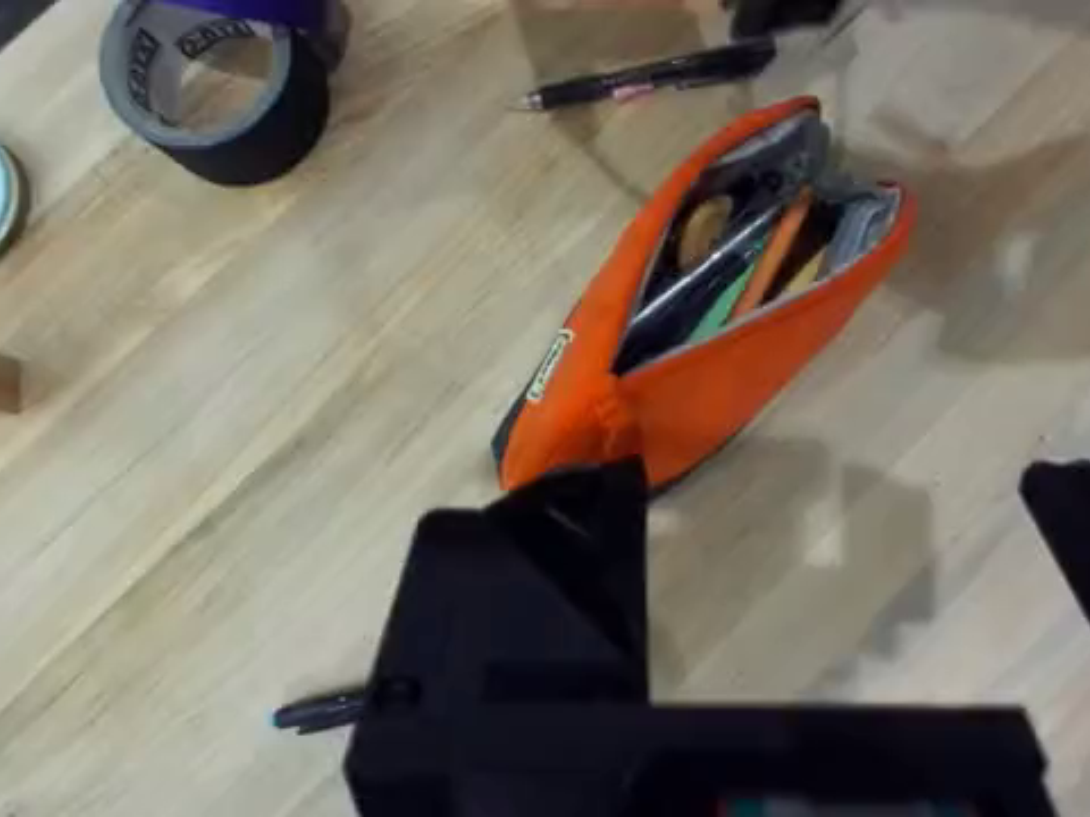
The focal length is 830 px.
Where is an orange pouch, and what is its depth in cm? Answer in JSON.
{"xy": [605, 409], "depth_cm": 32.7}
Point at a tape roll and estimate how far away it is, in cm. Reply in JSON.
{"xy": [162, 35], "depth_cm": 42.2}
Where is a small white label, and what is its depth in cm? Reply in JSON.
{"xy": [566, 332], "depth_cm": 37.0}
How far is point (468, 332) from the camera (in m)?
0.43
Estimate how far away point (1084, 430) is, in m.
0.42
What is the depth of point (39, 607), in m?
0.42
